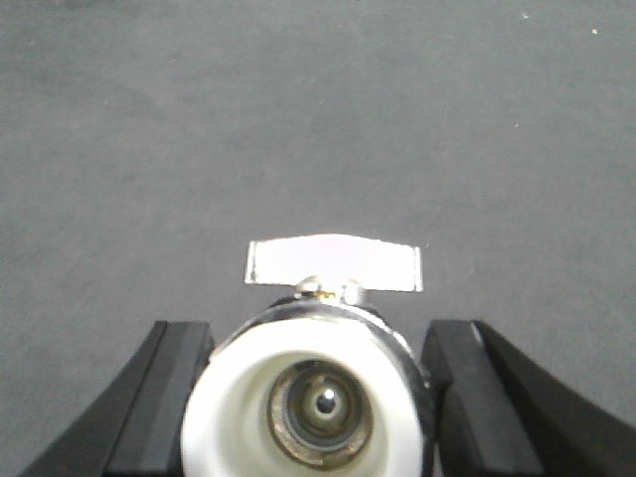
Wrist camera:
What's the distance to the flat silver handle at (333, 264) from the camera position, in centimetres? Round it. Looks like 12 cm.
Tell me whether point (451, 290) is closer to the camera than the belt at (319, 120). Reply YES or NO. YES
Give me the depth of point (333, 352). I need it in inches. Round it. It's about 4 in away.
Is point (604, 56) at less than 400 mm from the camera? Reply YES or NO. NO
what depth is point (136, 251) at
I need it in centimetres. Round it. Roughly 46 cm.
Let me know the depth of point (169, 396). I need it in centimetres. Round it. Maybe 9 cm.
